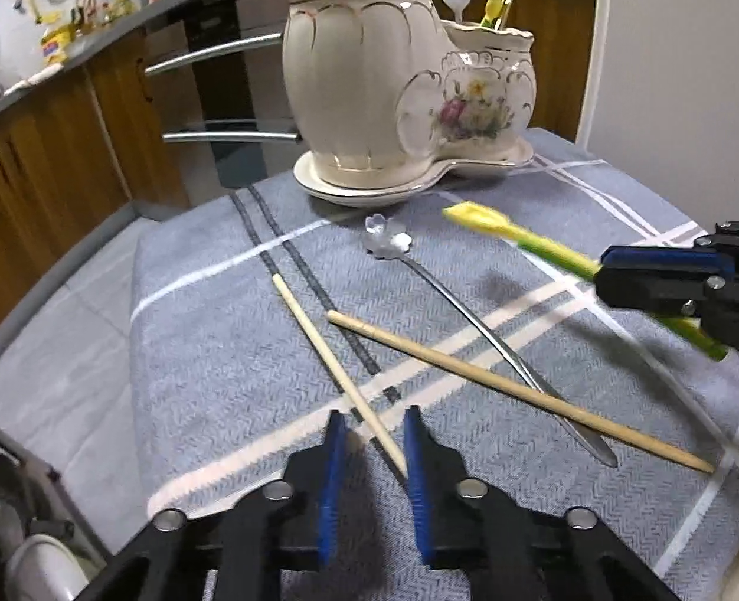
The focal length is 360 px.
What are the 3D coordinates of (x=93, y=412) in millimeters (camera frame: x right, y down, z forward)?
(-699, 262, 688)

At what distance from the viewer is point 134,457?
0.613 meters

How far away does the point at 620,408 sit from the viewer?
124mm

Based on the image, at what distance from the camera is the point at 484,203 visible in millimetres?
238

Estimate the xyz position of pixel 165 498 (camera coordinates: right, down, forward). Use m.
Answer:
(-0.079, 0.074, 0.108)

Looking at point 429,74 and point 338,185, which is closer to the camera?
point 429,74

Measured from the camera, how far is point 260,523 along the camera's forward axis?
2.42 inches

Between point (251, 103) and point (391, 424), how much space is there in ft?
2.593

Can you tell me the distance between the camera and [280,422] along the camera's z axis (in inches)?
5.19

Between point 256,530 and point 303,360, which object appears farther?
point 303,360

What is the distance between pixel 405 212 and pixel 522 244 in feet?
0.342

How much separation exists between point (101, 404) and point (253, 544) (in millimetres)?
946

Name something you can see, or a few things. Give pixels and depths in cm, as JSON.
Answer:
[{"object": "metal spoon", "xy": [597, 446], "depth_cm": 11.4}, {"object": "chopstick", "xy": [338, 370], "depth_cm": 14.7}, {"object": "table", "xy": [211, 355], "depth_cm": 15.6}]

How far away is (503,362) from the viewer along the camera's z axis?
5.76 inches

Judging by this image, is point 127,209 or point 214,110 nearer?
point 214,110

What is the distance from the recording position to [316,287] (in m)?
0.183

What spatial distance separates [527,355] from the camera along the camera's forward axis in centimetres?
14.8

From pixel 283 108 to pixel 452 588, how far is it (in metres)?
0.790
